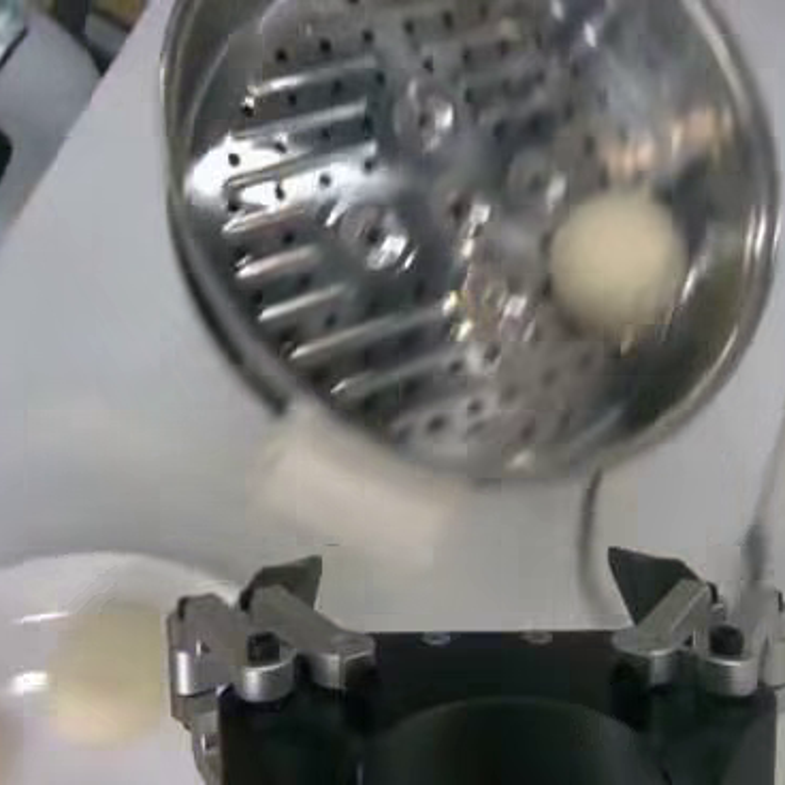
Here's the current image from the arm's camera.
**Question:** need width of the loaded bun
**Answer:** about 7.0cm

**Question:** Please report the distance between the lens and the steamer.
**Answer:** about 37.8cm

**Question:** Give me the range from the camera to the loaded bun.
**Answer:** about 36.0cm

